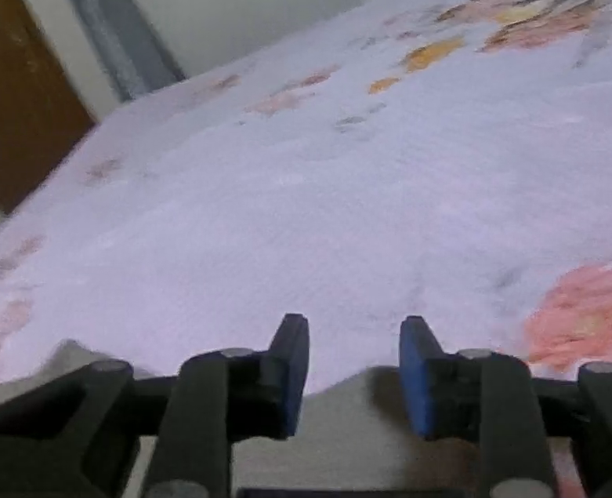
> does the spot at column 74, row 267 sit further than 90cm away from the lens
no
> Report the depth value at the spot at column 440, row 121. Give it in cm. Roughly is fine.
45cm
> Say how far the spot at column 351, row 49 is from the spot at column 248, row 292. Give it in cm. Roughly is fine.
52cm
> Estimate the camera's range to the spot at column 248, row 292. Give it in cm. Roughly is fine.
39cm
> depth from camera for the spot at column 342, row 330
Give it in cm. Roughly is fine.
30cm
